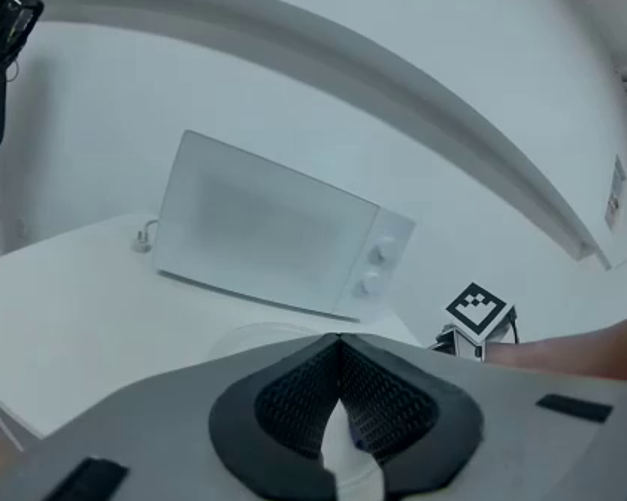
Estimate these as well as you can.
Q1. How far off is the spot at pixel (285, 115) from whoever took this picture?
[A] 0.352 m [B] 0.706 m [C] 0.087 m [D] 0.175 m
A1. [B] 0.706 m

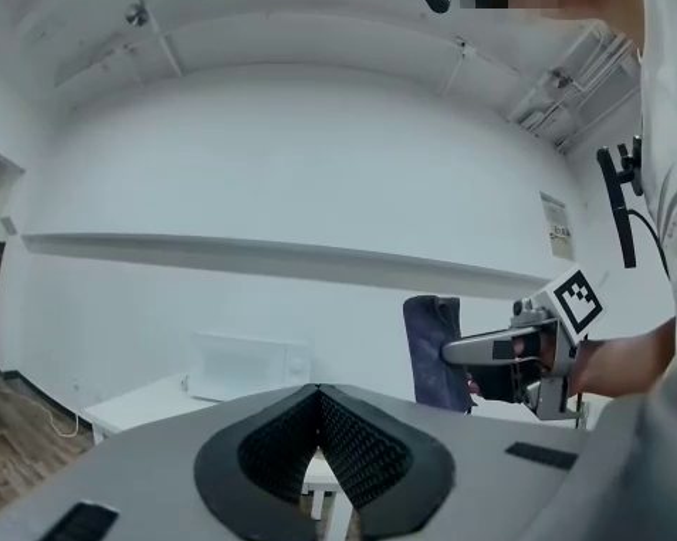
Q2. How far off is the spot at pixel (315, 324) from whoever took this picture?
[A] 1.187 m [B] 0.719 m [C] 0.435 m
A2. [A] 1.187 m

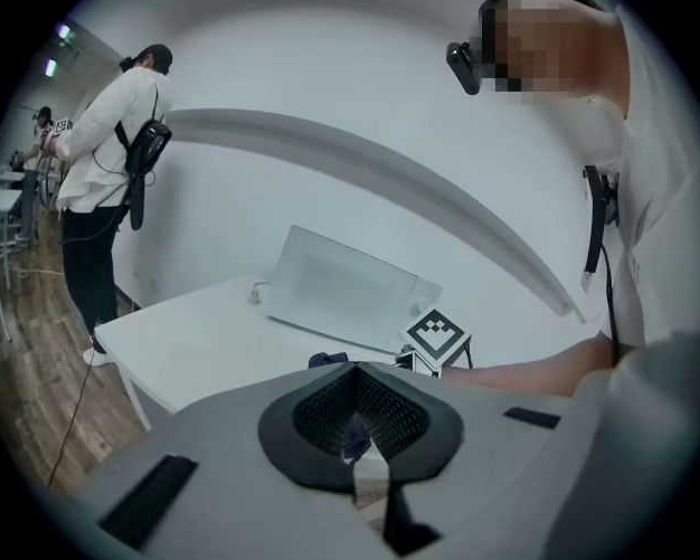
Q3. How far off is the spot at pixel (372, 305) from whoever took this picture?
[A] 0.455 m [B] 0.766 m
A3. [A] 0.455 m

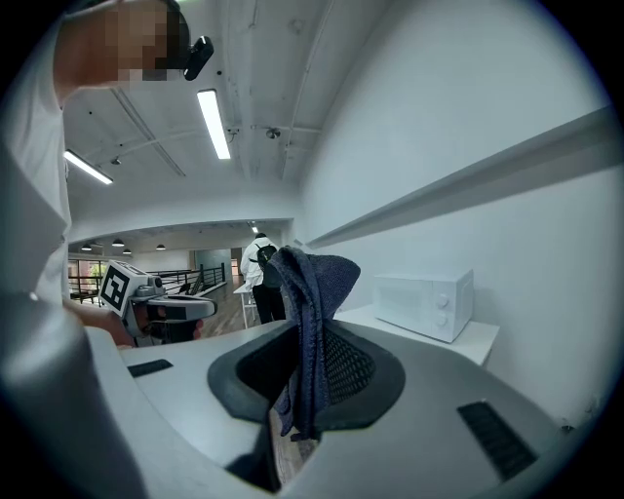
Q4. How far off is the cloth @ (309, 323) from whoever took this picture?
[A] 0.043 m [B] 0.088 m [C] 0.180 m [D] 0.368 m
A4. [B] 0.088 m

